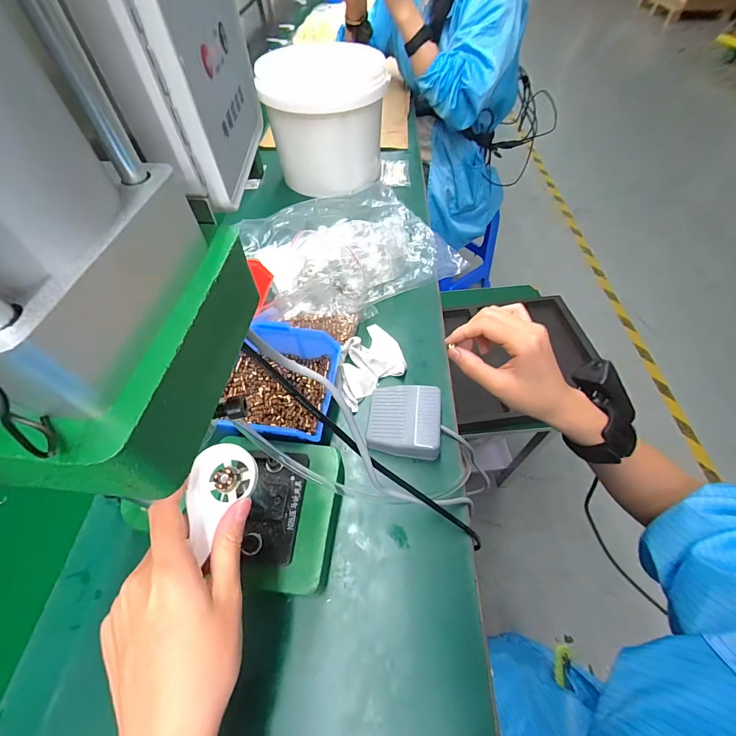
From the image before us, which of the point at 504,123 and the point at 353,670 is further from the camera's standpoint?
the point at 504,123

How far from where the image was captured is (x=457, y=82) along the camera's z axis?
79.9 centimetres

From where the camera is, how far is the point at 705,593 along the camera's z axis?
0.784 ft

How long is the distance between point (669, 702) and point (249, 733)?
0.288 m

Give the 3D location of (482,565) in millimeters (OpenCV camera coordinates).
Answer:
(333, 575, 1011)

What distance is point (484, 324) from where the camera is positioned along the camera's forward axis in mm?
292

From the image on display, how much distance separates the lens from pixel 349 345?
44.5 cm

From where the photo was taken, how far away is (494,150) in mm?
1149

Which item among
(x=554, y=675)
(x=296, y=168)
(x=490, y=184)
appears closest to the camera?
(x=554, y=675)

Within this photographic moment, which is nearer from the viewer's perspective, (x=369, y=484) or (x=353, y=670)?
(x=353, y=670)

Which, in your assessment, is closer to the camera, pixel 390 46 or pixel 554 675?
pixel 554 675

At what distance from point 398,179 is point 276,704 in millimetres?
822

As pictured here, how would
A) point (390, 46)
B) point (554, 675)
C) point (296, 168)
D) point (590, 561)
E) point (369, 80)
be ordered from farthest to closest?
point (390, 46) → point (590, 561) → point (296, 168) → point (369, 80) → point (554, 675)

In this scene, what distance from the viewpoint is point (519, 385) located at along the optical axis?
0.944ft

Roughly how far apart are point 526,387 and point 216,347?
0.250 metres

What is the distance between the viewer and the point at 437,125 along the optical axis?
41.20 inches

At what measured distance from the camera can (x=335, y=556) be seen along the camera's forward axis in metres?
0.331

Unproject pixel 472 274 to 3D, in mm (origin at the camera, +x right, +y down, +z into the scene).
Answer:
(448, -400, 1489)

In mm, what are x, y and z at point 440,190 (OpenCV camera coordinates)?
(230, -566, 1108)

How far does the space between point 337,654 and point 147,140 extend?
364 millimetres

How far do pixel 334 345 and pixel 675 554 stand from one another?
0.355 m

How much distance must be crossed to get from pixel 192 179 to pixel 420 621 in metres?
0.355

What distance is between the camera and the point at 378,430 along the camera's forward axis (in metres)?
0.385
